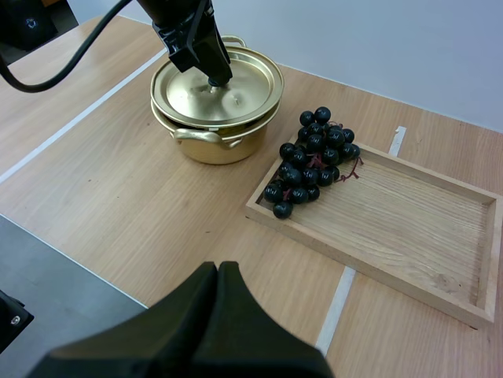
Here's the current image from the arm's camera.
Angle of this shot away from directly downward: 36 deg
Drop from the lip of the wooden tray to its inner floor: 0.6 inches
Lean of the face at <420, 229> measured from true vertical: 90 deg
